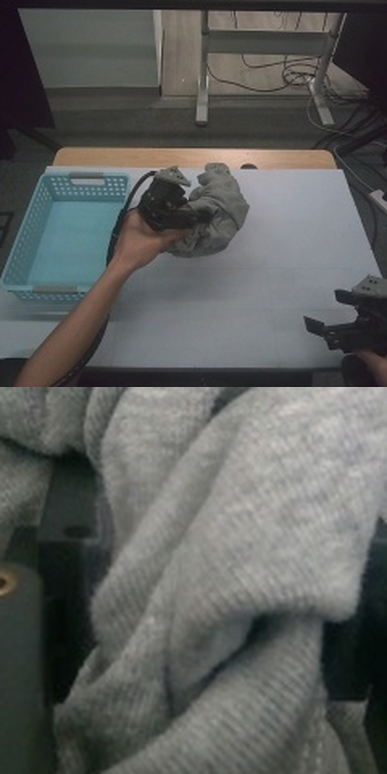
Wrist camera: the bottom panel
Q1. What is the distance between the camera and point (358, 447)?
A: 48 cm B: 14 cm C: 26 cm D: 7 cm
A1. D

Q2. Which has the larger distance to the camera, point (9, 696) or point (212, 412)?
A: point (9, 696) B: point (212, 412)
A2. B

Q3. How far is point (255, 523) from me, looking through this camera?
A: 10 cm B: 14 cm C: 7 cm D: 5 cm
A3. C

